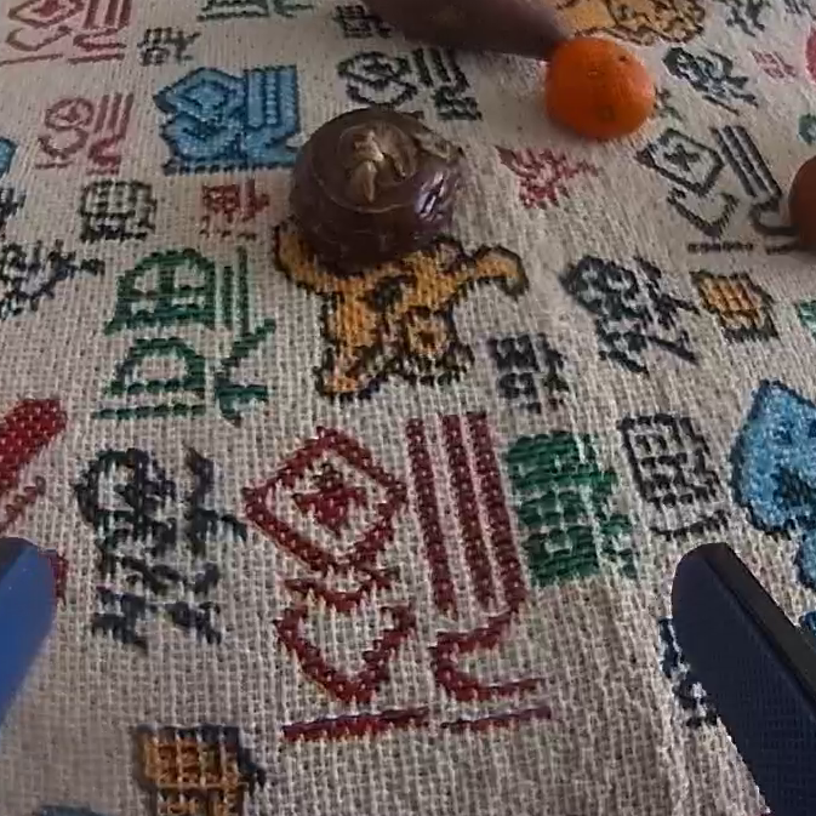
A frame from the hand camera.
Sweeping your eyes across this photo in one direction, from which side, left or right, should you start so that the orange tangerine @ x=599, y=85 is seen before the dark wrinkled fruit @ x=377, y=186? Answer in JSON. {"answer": "right"}
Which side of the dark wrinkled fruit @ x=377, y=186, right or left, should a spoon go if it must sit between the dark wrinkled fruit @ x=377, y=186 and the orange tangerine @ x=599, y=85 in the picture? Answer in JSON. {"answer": "right"}
